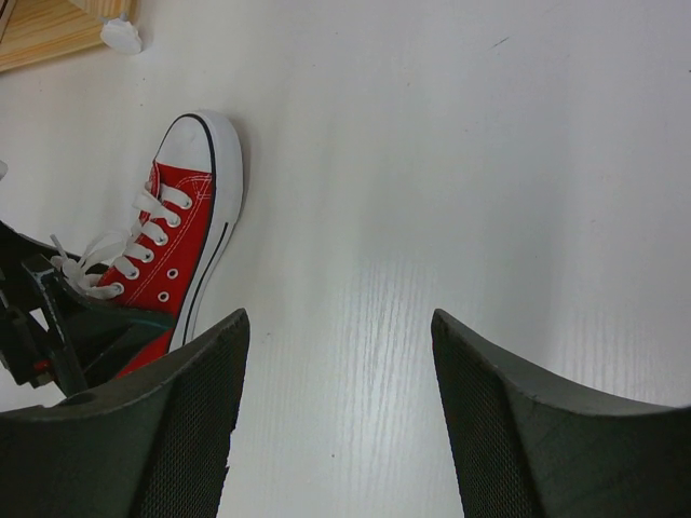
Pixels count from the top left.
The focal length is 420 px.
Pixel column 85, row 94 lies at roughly 45 cm from the camera.
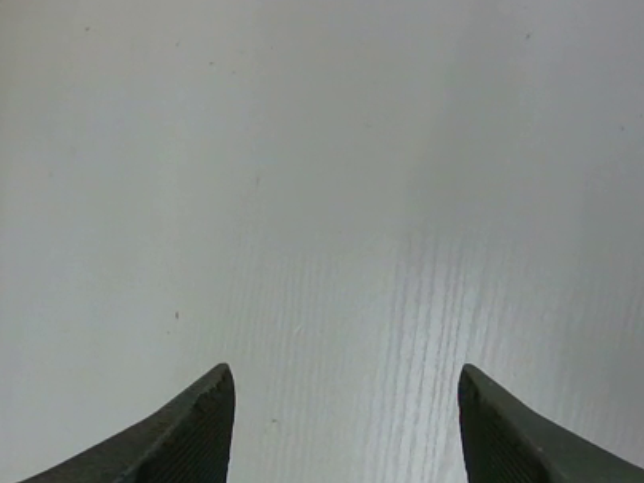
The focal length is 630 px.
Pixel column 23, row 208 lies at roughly 42 cm from the camera.
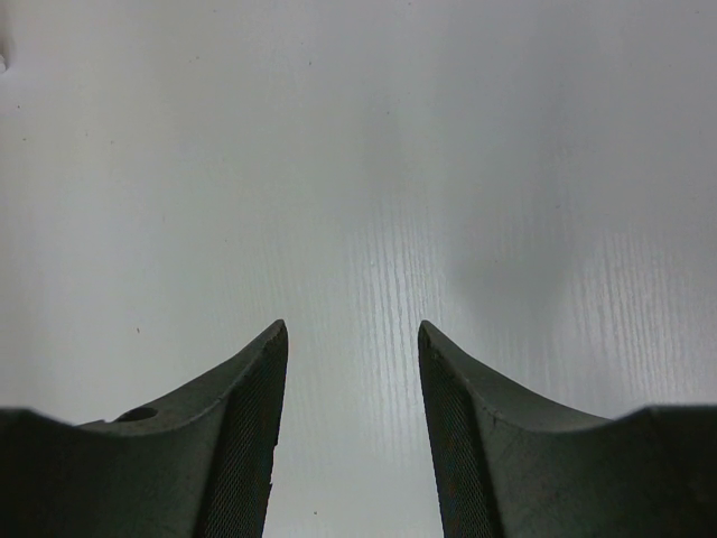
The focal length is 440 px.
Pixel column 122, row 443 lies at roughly 4 cm from the camera.
